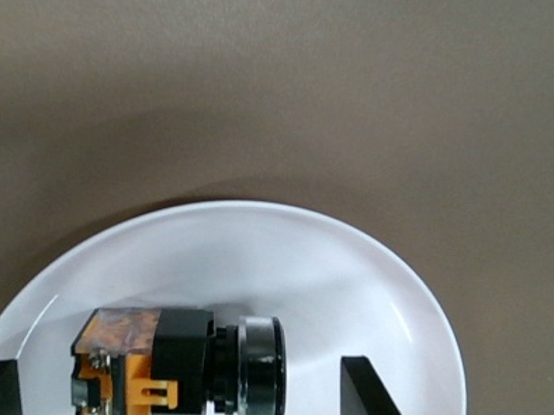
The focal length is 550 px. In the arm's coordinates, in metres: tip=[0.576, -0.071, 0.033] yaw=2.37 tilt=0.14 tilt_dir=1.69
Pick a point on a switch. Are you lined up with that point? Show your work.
Switch: pixel (170, 372)
Spot straight below the gripper: (178, 356)
Error right in the image ≈ -0.002 m
Error up in the image ≈ -0.004 m
Image right, in the arm's axes = (cos(yaw), sin(yaw)) = (cos(2.37), sin(2.37)) = (-0.717, 0.697)
Image up, in the arm's axes = (-sin(yaw), cos(yaw)) = (-0.697, -0.717)
Move = error right * image right + error up * image up = -0.002 * (-0.717, 0.697) + (-0.004) * (-0.697, -0.717) = (0.004, 0.001) m
Target = tip + move = (0.576, -0.071) + (0.004, 0.001) = (0.580, -0.070) m
Length of the move = sqrt(0.004^2 + 0.001^2) = 0.004 m
Lined up (within 0.02 m)? 0.004 < 0.02, so yes
